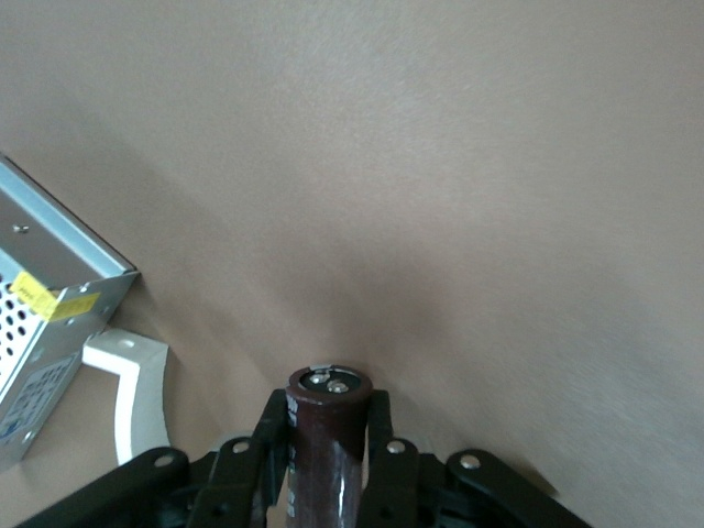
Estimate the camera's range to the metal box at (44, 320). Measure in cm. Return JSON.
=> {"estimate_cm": 15.3}
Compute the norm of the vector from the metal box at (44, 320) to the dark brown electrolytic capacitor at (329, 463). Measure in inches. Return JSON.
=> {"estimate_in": 4.5}
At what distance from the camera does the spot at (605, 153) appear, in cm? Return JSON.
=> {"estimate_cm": 14.6}
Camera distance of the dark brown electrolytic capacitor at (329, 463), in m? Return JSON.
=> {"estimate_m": 0.142}
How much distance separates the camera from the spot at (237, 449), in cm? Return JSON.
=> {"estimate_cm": 11.7}
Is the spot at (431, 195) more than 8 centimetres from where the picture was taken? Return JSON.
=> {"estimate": true}
